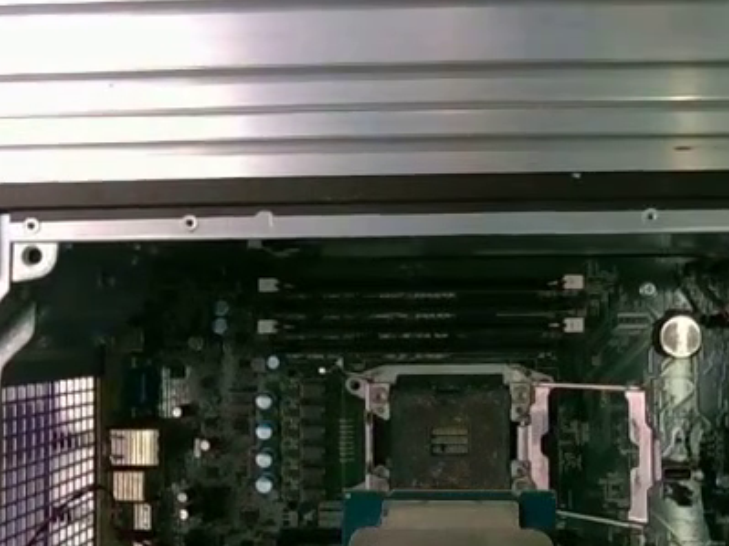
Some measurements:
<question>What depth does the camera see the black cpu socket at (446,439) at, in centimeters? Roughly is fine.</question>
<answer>35 centimeters</answer>
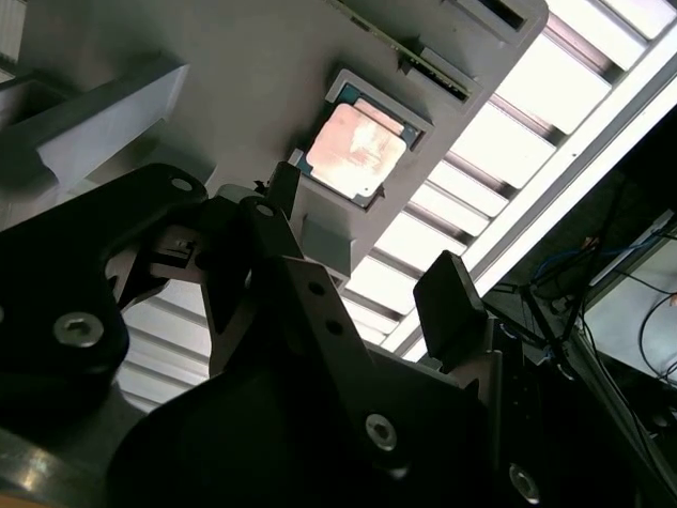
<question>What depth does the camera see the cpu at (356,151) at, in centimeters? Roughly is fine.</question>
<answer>22 centimeters</answer>
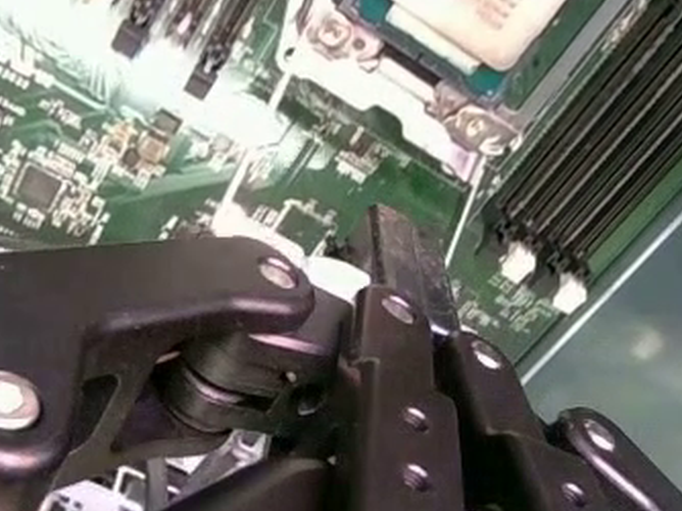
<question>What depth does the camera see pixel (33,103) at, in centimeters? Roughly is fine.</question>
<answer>23 centimeters</answer>
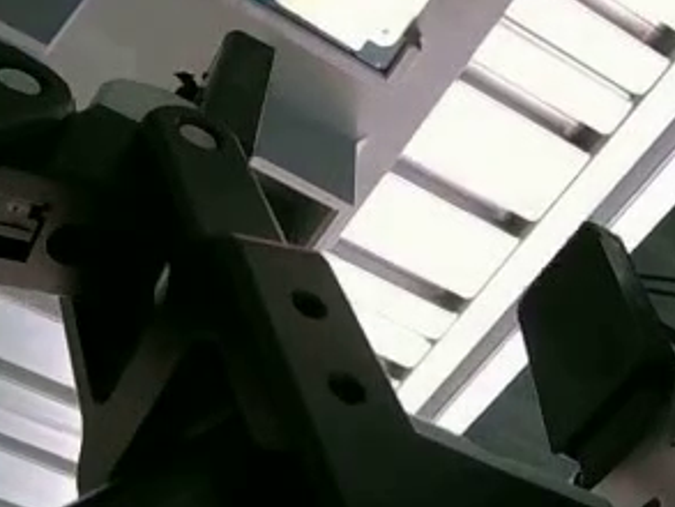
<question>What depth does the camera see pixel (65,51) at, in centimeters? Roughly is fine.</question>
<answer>28 centimeters</answer>
